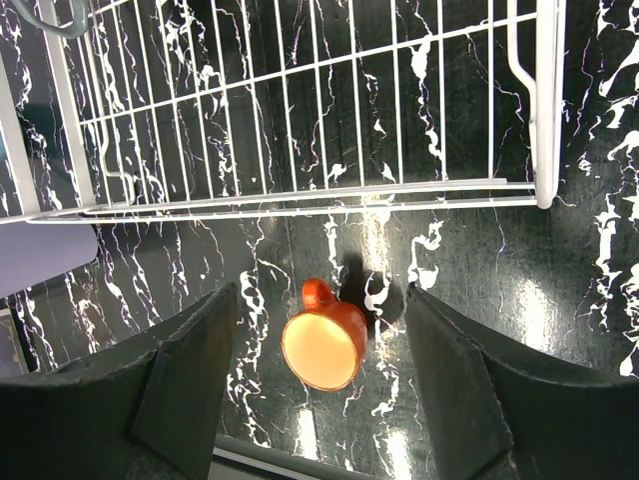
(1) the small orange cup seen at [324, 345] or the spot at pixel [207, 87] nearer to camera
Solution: The small orange cup seen at [324, 345]
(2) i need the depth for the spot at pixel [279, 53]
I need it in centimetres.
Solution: 31.1 cm
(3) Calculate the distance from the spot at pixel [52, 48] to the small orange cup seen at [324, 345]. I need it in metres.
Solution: 0.361 m
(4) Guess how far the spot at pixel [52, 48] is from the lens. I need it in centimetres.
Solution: 35.3 cm
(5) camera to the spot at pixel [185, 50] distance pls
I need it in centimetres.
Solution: 35.2 cm
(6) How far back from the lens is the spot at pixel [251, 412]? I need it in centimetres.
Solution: 42.6 cm
